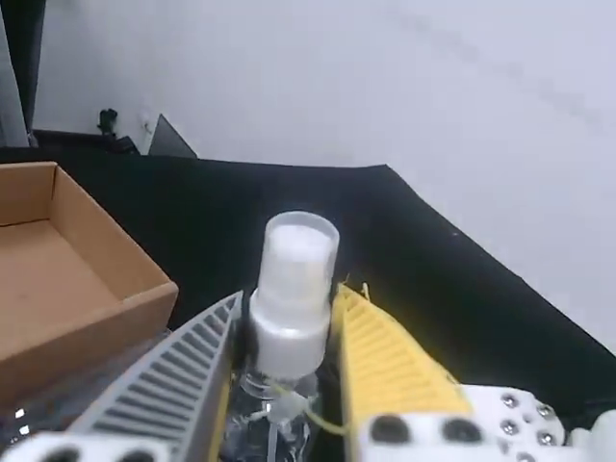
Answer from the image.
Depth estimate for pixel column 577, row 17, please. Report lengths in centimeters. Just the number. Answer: 58.7
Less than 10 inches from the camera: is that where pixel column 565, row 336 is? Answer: no
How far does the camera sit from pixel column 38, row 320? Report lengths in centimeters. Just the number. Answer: 29.0
